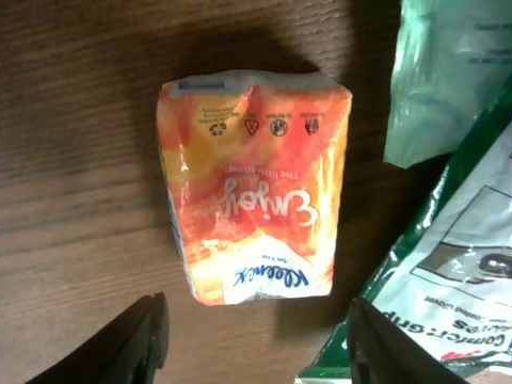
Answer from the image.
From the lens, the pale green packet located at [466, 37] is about 8.8 centimeters away.
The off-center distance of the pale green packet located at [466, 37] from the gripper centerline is 5.6 centimeters to the right.
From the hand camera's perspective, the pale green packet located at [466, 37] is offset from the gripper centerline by 7.0 centimeters up.
